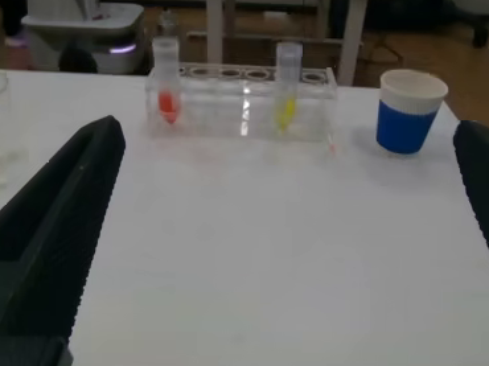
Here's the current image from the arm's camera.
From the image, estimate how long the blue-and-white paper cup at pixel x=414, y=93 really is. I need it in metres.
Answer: 0.105 m.
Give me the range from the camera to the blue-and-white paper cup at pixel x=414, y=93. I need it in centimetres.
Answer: 52.3 cm.
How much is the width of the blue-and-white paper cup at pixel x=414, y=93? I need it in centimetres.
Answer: 6.5 cm.
